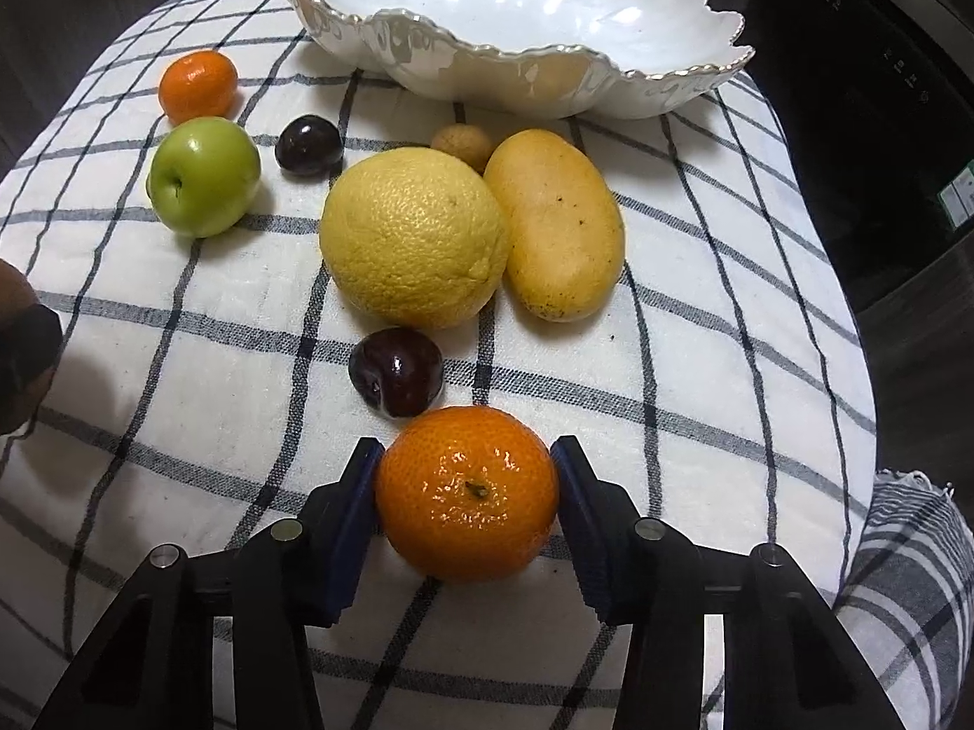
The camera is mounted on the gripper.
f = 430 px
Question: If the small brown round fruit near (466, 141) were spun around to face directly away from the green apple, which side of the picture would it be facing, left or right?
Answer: right

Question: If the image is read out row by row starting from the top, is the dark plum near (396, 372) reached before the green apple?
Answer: no

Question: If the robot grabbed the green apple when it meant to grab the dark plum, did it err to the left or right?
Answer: left

